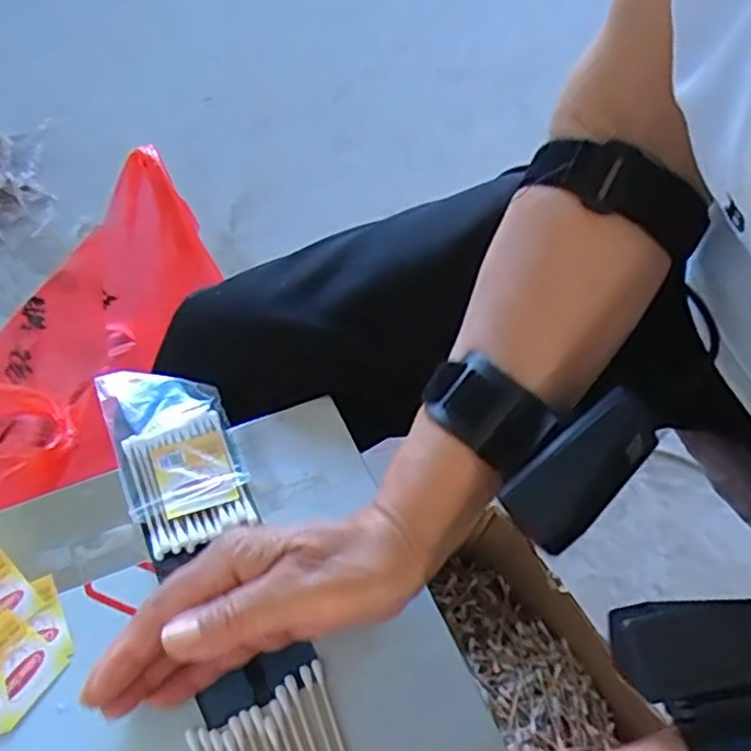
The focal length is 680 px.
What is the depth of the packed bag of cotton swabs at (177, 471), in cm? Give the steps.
Opposite edges: (115, 372), (187, 561)
Actual size ≈ 11.4 cm
Size in pixels = √((187 − 115)² + (561 − 372)²) = 202 px
Distance from the camera = focal length × actual size / size in pixels = 680 × 11.4 / 202 = 38.4 cm
